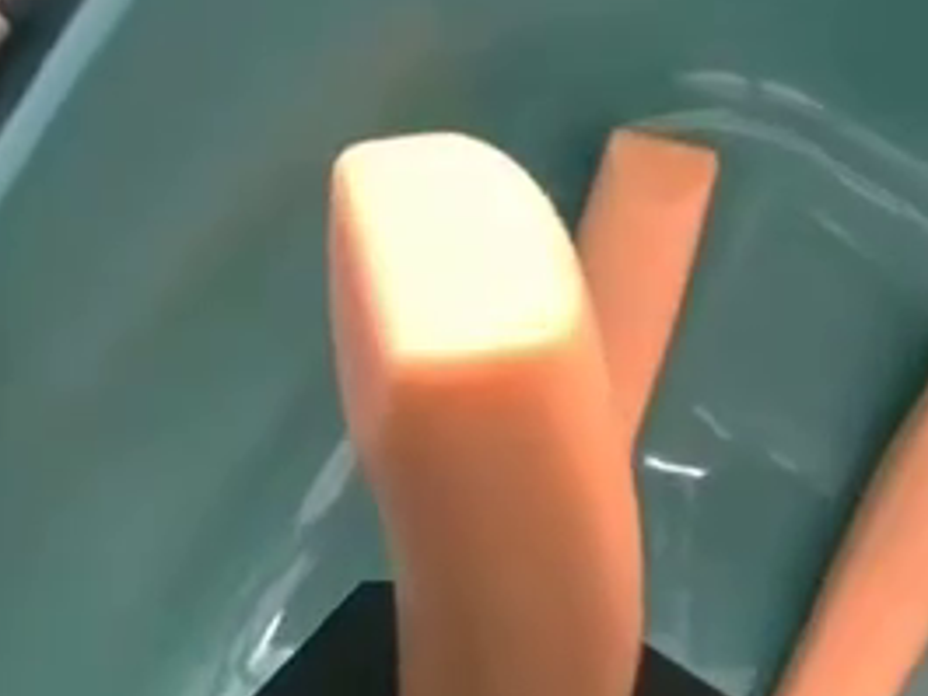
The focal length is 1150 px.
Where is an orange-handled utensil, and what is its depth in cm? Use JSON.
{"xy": [481, 491], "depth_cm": 6.1}
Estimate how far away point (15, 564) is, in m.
0.121
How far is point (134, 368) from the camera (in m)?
0.119
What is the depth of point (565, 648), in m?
0.068
